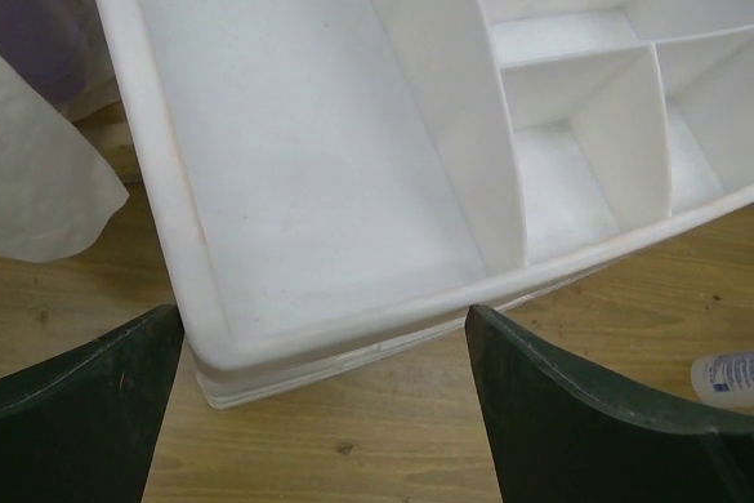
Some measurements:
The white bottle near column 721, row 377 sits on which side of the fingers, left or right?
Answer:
right
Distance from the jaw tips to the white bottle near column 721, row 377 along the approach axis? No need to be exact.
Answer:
roughly 0.10 metres
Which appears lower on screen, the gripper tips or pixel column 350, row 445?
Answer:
pixel column 350, row 445
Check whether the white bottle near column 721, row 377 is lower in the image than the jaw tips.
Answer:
yes
